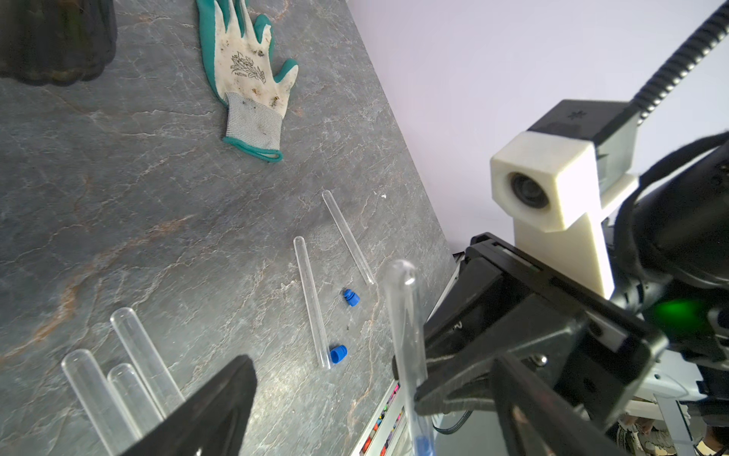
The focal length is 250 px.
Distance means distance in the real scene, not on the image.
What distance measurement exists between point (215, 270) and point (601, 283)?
0.284 meters

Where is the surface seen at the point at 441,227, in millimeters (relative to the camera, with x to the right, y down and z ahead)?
(187, 6, 648)

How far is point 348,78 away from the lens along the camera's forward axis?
0.520 meters

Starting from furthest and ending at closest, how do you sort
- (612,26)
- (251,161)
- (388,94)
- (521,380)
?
(388,94) > (612,26) > (251,161) > (521,380)

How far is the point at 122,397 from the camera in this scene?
17.8 cm

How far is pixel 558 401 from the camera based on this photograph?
2.71 inches

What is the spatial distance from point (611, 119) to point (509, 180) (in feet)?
0.122

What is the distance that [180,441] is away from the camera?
2.39 inches

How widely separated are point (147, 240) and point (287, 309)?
14.2 centimetres

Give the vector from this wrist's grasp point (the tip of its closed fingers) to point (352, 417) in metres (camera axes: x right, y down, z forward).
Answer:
(-0.018, 0.169, 0.216)

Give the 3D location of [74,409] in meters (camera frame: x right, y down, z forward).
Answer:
(-0.187, 0.110, 0.163)

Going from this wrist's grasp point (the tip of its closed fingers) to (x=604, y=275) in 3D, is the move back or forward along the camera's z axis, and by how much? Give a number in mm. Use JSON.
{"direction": "forward", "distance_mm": 20}

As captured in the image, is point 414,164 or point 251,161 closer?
point 251,161

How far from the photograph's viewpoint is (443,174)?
0.652 metres

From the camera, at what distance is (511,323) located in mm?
115

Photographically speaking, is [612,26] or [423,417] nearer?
[423,417]

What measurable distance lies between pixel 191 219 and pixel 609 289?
1.009 feet

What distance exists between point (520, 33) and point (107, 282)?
704 millimetres

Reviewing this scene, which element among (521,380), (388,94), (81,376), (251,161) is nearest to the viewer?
(521,380)

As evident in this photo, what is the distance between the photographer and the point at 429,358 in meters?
0.130

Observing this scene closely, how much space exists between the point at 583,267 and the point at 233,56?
15.31 inches

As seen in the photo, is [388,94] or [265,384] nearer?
[265,384]

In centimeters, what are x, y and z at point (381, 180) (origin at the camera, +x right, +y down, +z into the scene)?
(2.9, -8.3, 50.7)

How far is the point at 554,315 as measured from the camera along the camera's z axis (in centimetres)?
11.2

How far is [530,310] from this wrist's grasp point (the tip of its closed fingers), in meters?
0.078

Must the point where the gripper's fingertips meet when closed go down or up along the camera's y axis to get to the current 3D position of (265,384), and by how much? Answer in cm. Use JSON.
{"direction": "down", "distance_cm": 9.5}

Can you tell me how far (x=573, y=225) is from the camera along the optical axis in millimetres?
110
